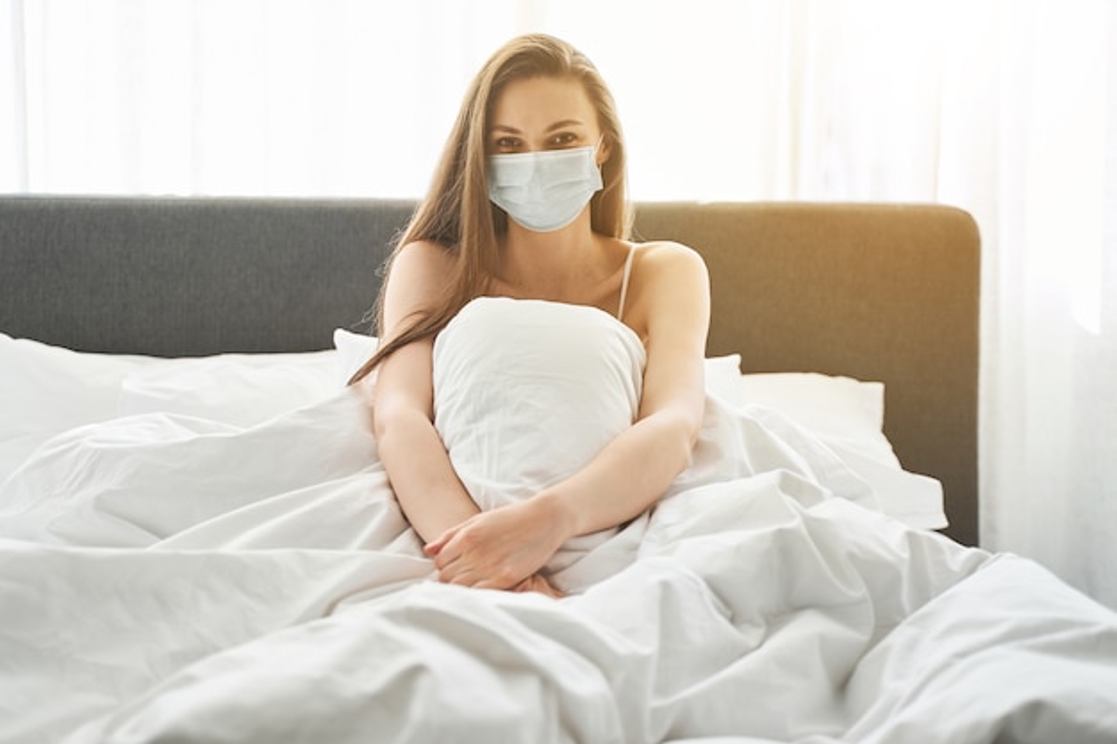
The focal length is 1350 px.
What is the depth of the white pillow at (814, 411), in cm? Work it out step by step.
Edge pixels: (741, 389), (897, 456)
Real size ≈ 29.0 cm
Size in pixels = √((897 − 741)² + (456 − 389)²) = 170 px
Distance = focal length × real size ÷ size in pixels = 1350 × 29.0 ÷ 170 = 230.3 cm
